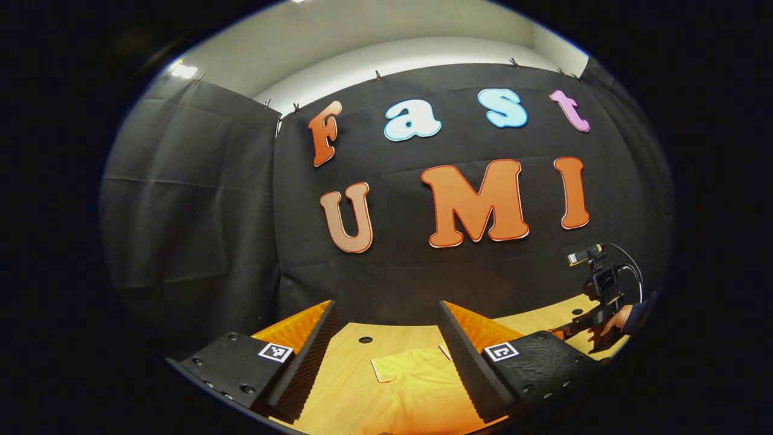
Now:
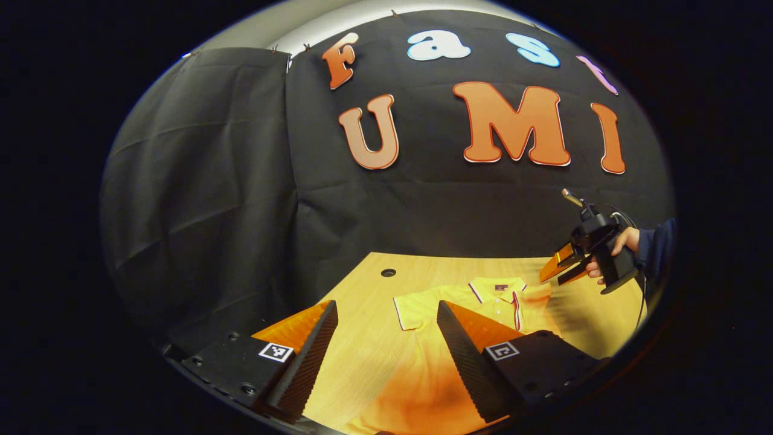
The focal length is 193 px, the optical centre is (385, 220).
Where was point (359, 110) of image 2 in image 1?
[338, 194]
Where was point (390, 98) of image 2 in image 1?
[365, 186]
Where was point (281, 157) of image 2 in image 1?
[267, 230]
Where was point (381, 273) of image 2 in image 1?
[359, 340]
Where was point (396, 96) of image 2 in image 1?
[371, 184]
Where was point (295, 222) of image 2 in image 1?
[277, 292]
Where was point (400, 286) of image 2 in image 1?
[376, 350]
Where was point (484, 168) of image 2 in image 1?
[448, 251]
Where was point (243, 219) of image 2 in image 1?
[231, 285]
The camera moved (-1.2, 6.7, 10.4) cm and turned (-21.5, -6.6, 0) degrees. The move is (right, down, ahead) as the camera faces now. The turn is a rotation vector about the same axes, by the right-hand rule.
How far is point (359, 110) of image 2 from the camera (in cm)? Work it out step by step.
Match in image 1: (338, 194)
Lens distortion: too large to triangulate
Depth by eye ≈ 65.1 cm
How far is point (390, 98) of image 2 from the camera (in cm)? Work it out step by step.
Match in image 1: (365, 186)
Lens distortion: too large to triangulate
Depth by eye ≈ 58.6 cm
